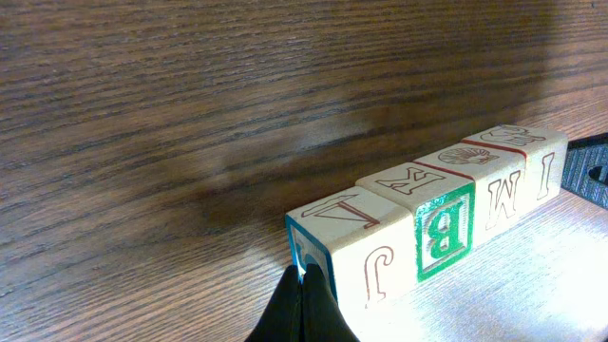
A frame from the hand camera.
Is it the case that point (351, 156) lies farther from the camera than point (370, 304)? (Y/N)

Y.

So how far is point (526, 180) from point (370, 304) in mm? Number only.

83

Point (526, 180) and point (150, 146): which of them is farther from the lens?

point (526, 180)

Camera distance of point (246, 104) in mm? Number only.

93

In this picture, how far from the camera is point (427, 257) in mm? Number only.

103

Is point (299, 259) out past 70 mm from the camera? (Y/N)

Y.

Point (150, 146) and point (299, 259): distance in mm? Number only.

59

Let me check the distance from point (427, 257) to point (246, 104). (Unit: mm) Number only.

77

